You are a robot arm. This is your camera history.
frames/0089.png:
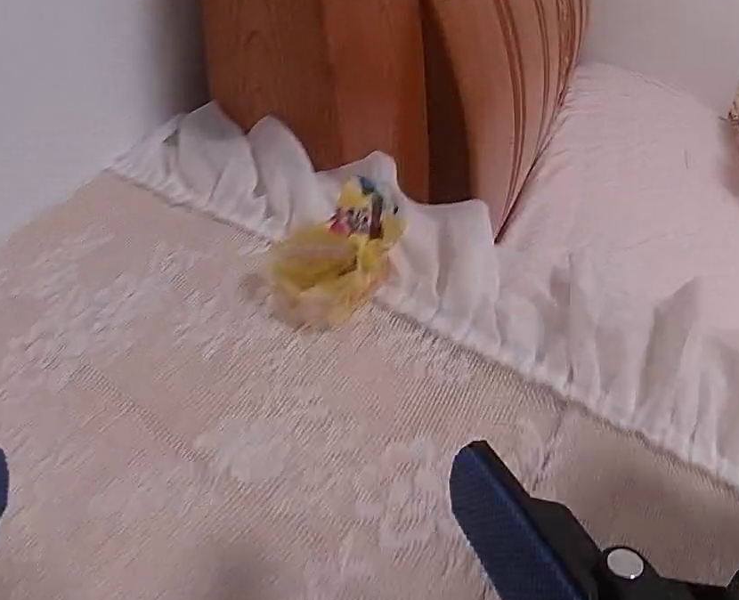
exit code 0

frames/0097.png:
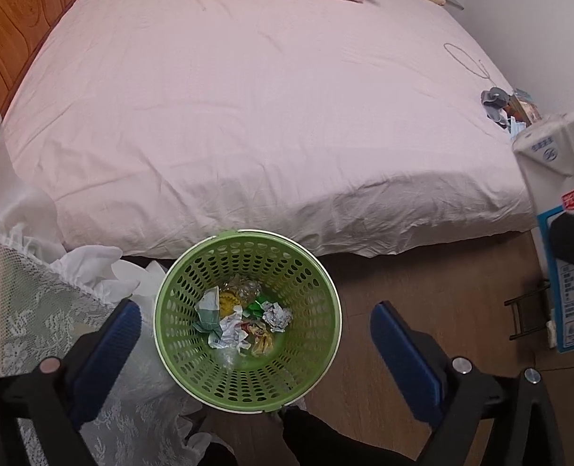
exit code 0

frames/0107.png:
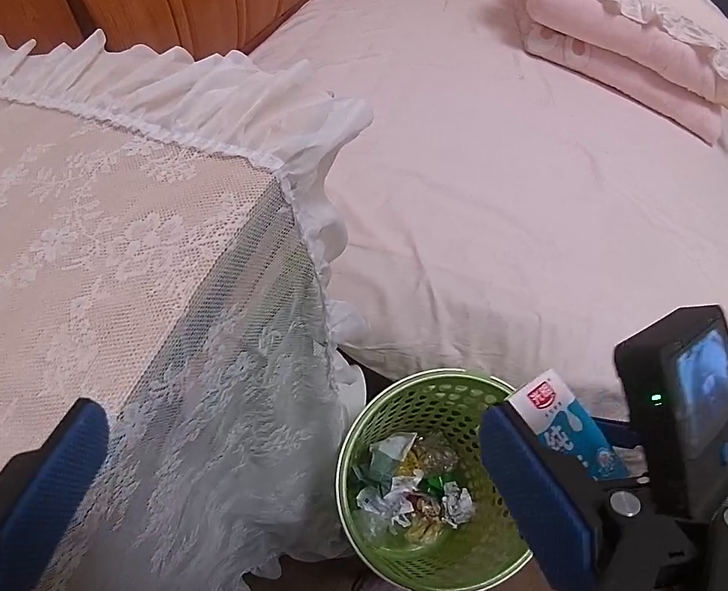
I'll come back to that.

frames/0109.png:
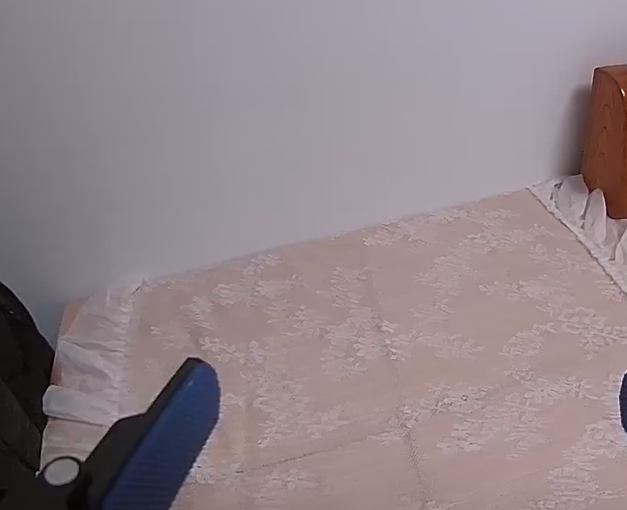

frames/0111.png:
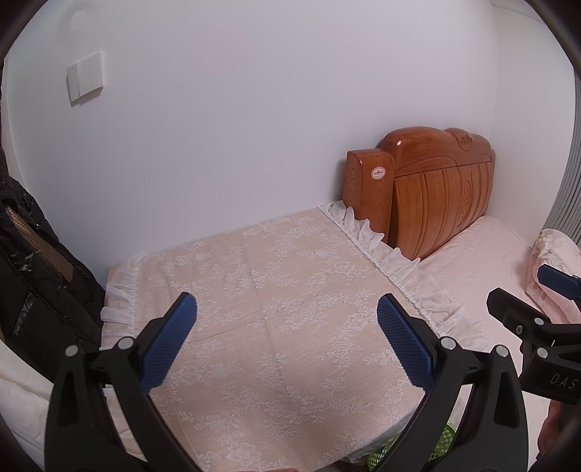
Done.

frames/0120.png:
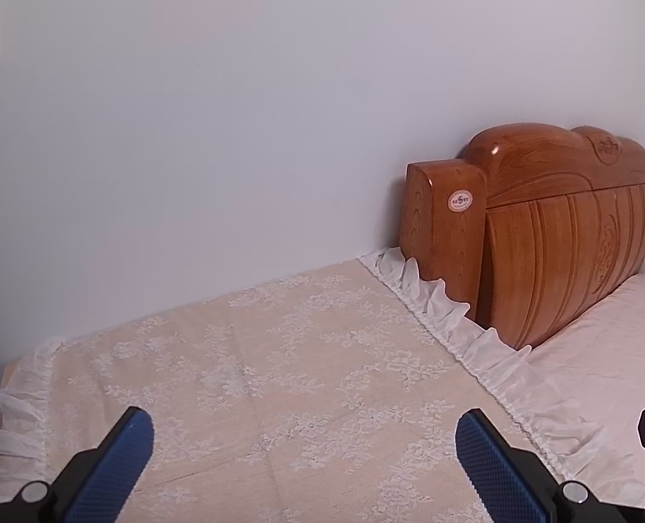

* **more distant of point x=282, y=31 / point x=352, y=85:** Point x=352, y=85
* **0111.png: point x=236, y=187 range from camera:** 55.5 cm
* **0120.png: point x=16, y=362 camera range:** 44.9 cm
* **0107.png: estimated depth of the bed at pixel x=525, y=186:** 75.5 cm
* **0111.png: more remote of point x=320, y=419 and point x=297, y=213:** Point x=297, y=213
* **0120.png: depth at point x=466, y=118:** 66.5 cm
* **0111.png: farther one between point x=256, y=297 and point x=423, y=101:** Point x=423, y=101
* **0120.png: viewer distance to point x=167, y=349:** 49.4 cm
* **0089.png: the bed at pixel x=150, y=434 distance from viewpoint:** 19.1 cm
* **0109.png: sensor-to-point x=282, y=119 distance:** 55.1 cm
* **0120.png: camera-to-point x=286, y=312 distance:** 57.1 cm
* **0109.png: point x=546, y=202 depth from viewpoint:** 62.5 cm
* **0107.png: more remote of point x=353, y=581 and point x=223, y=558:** Point x=353, y=581
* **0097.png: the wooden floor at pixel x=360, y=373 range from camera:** 89.8 cm
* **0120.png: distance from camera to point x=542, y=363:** 85.9 cm
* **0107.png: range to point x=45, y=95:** 30.9 cm
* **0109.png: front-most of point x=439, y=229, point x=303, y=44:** Point x=303, y=44
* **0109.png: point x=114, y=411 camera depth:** 47.3 cm
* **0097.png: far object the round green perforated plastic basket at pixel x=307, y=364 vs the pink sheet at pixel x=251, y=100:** The pink sheet
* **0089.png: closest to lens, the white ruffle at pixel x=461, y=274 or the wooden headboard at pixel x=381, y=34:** The white ruffle
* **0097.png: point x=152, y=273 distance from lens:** 48.9 cm
